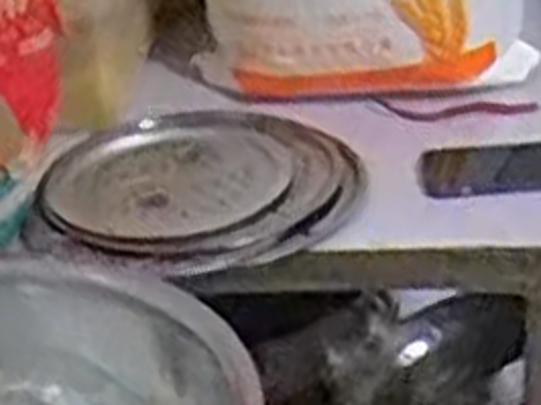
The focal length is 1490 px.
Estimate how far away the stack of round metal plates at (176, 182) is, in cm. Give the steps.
Endpoints: (27, 226), (360, 164)
Physical size ≈ 30.7 cm
Apparent size = √((360 - 27)² + (226 - 164)²) = 339 px
Distance from the camera = focal length · physical size / apparent size = 1490 · 30.7 / 339 = 134.9 cm
